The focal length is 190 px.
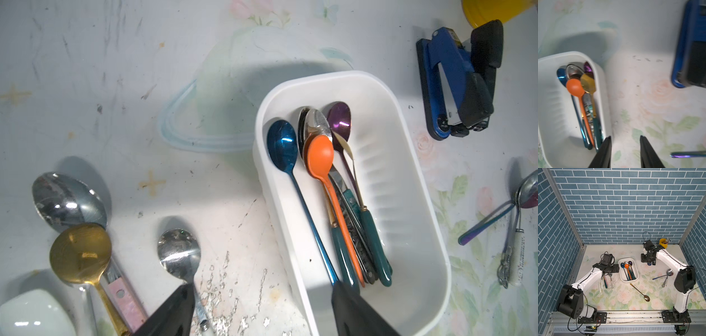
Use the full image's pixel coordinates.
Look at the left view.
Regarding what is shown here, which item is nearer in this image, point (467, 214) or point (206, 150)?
point (206, 150)

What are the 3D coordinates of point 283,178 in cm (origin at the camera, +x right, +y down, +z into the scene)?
(2.3, 0.1, 22.5)

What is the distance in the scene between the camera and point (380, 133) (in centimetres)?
21.9

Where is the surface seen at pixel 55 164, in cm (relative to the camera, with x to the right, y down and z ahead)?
(-19.0, -1.1, 17.2)

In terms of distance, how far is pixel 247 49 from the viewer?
0.233 meters

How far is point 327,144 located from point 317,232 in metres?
0.097

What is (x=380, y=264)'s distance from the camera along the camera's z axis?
0.710 ft

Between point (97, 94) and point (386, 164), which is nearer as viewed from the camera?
point (97, 94)

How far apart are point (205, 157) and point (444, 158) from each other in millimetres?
364

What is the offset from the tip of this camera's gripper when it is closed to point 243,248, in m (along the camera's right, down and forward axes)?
(-0.023, 0.022, 0.111)

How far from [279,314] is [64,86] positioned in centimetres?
30.7

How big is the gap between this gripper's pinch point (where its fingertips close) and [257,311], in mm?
137

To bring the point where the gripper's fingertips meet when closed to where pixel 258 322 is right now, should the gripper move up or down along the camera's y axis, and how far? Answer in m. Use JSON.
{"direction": "down", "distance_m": 0.094}

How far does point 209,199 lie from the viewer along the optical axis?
20.3cm

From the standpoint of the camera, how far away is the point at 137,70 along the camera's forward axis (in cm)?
19.9

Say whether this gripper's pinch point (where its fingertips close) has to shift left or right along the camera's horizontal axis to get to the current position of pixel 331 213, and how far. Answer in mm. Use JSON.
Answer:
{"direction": "right", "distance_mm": 79}

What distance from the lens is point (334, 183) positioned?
22.6cm

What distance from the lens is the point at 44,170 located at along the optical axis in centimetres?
17.0

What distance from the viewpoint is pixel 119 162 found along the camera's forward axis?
0.610 ft

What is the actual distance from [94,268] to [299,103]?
9.26 inches

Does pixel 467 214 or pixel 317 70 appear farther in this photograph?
pixel 467 214

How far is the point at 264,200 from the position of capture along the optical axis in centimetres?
21.8

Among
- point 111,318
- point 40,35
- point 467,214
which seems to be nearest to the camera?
point 111,318

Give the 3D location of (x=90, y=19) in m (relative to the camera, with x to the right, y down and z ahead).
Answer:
(-0.177, -0.153, 0.193)

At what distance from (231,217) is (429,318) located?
0.217 meters

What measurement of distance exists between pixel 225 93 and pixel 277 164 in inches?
3.90

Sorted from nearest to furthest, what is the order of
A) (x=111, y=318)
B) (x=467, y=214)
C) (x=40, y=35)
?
1. (x=111, y=318)
2. (x=40, y=35)
3. (x=467, y=214)
